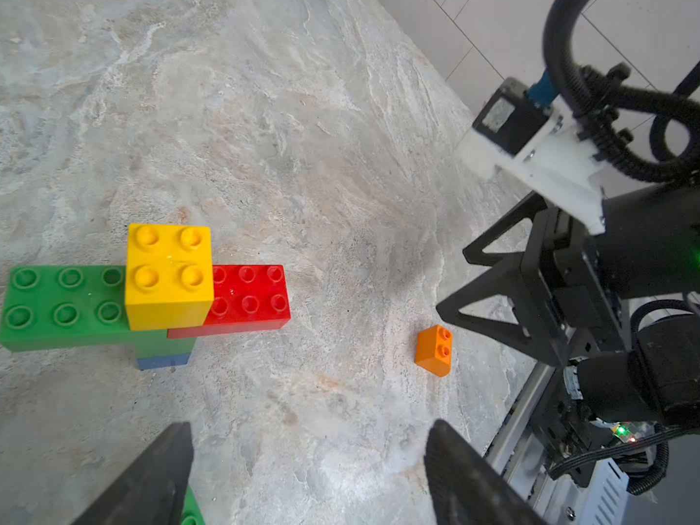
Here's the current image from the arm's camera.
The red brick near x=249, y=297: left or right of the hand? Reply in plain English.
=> Going by the photo, left.
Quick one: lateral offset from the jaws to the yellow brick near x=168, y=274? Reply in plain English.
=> Something like 5.2 cm to the left.
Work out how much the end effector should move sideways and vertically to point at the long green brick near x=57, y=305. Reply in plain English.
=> Move 10.5 cm to the left and 0.6 cm up to align with the long green brick near x=57, y=305.
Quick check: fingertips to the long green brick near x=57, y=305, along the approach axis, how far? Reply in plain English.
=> Around 5.0 cm forward.
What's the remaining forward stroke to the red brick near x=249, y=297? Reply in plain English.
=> Close to 7.7 cm.
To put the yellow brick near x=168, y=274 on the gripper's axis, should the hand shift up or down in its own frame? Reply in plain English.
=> In the gripper's frame, pointing straight at the yellow brick near x=168, y=274 requires the gripper to move up.
